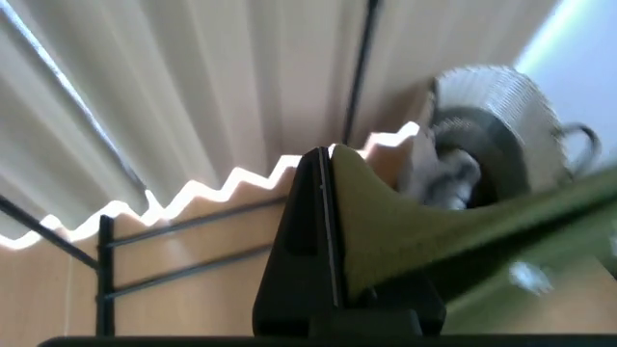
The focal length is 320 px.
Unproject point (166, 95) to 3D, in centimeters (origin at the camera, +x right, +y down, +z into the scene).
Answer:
(-33.0, -18.2, 74.1)

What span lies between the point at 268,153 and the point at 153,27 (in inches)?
19.92

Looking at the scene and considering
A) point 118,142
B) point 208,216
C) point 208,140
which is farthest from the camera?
point 208,216

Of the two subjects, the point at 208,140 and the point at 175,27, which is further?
the point at 208,140

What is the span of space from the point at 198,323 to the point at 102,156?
52.2 centimetres

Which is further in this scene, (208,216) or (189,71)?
(208,216)

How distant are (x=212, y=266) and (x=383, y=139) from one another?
2.553 ft

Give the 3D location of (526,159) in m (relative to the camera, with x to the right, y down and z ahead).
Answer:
(0.629, -0.038, 0.896)

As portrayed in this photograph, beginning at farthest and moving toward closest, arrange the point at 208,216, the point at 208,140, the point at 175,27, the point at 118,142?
the point at 208,216 > the point at 208,140 > the point at 118,142 > the point at 175,27

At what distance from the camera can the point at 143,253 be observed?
98.6cm

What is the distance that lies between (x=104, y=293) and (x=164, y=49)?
0.702m

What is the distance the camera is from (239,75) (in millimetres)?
753

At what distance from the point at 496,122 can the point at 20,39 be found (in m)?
1.189

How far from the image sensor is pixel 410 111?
115.2 cm

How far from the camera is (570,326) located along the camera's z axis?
3.132 ft

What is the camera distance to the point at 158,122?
822 millimetres

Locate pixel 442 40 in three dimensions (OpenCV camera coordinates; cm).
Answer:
(39.7, -38.7, 91.3)

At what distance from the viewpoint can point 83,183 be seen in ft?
3.010

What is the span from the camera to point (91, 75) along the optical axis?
25.31 inches

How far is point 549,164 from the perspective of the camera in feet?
2.572

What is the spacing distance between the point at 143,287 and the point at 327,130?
751mm

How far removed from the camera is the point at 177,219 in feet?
3.457
